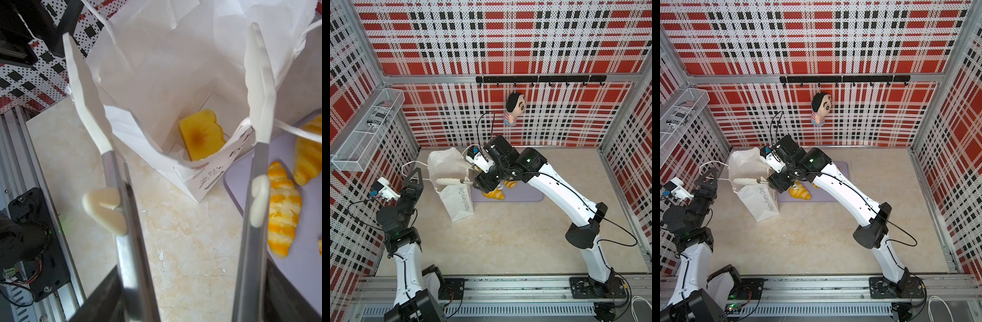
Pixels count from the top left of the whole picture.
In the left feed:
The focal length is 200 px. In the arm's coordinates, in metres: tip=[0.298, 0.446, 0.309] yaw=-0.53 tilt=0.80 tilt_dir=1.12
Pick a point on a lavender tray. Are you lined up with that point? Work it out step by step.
Lavender tray: at (319, 282)
Spot straight below the gripper: (205, 247)
Error right in the picture ≈ 0.194 m
Error up in the picture ≈ -0.051 m
Picture right, in the arm's axes = (cos(yaw), sin(yaw)) = (cos(-0.53), sin(-0.53)) = (0.863, -0.506)
Picture up, in the arm's axes = (-sin(yaw), cos(yaw)) = (0.506, 0.863)
Move = error right × picture right + error up × picture up = 0.194 × (0.863, -0.506) + (-0.051) × (0.506, 0.863) = (0.142, -0.142) m
Goal = tip + move = (0.298, 0.446) + (0.142, -0.142) = (0.440, 0.304) m
Distance to move = √(0.142² + (-0.142)²) = 0.201 m
Lined up (within 0.02 m)? 0.201 ≥ 0.02, so no
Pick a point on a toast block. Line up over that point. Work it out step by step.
Toast block: at (202, 134)
Spot straight below the gripper: (205, 247)
Error right in the picture ≈ 0.000 m
Error up in the picture ≈ 0.180 m
Picture right, in the arm's axes = (cos(yaw), sin(yaw)) = (cos(-0.53), sin(-0.53)) = (0.863, -0.506)
Picture up, in the arm's axes = (-sin(yaw), cos(yaw)) = (0.506, 0.863)
Move = error right × picture right + error up × picture up = 0.000 × (0.863, -0.506) + 0.180 × (0.506, 0.863) = (0.091, 0.155) m
Goal = tip + move = (0.298, 0.446) + (0.091, 0.155) = (0.389, 0.601) m
Distance to move = √(0.091² + 0.155²) = 0.180 m
Lined up already (within 0.02 m)? 0.180 ≥ 0.02, so no
